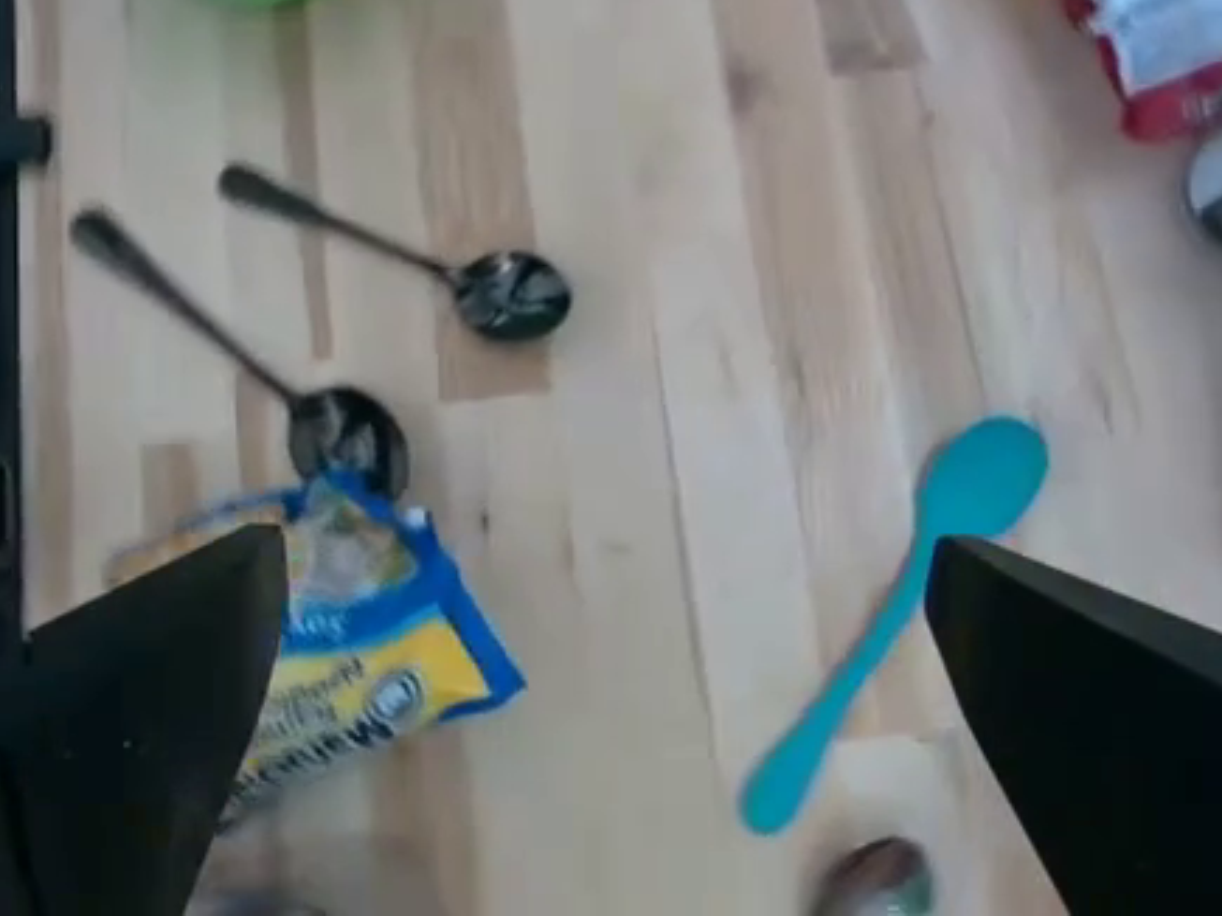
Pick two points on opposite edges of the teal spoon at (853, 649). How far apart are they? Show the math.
Physical size ≈ 17.0 cm
Opposite edges: (741, 797), (1023, 426)
Apparent size = √((1023 - 741)² + (797 - 426)²) = 466 px
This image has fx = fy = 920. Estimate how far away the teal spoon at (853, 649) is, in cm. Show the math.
Depth = focal length × physical size / apparent size = 920 × 17.0 / 466 = 33.6 cm
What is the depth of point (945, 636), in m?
0.103
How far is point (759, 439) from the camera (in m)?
0.359
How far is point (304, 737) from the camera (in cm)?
31.1
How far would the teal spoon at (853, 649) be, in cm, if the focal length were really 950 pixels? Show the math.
Depth = focal length × physical size / apparent size = 950 × 17.0 / 466 = 34.7 cm
